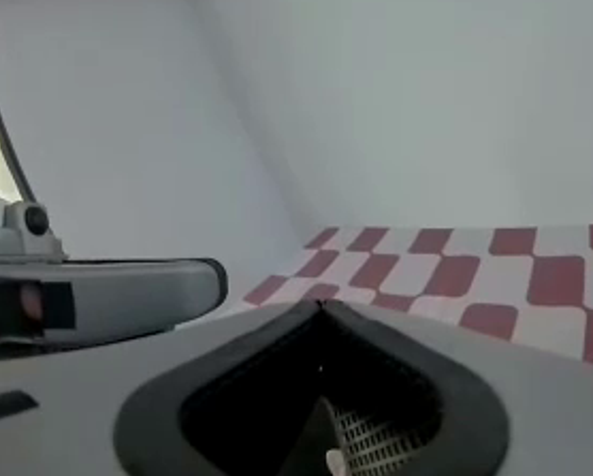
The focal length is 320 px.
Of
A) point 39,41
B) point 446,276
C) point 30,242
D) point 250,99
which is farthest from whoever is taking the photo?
point 250,99

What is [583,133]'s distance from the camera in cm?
66.5

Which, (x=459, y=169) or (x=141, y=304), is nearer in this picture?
(x=141, y=304)

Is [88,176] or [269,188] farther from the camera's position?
[269,188]

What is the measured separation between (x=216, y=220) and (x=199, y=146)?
1.199ft

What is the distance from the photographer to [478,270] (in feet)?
1.358

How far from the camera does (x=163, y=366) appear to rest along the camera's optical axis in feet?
0.233

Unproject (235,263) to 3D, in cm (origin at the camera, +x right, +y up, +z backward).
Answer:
(-29.6, -13.0, -162.4)

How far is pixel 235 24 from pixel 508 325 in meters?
1.506

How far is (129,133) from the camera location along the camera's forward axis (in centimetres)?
126.3

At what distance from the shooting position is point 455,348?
0.077m

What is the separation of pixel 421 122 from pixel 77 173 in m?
1.316

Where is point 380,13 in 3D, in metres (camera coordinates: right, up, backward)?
(0.266, 0.695, -0.827)

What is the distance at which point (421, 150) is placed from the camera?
3.433 ft

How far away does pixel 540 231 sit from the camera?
1.304ft

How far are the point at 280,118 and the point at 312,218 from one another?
549mm

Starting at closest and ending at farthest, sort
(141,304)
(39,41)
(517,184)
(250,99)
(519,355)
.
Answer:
(519,355) → (141,304) → (517,184) → (39,41) → (250,99)

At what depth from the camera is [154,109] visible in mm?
1324

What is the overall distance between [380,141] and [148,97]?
1.045 meters

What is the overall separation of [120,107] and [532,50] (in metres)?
1.532

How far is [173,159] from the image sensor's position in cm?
139.7

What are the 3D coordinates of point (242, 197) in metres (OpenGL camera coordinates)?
(-0.276, 0.198, -1.629)

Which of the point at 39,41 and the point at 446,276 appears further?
the point at 39,41
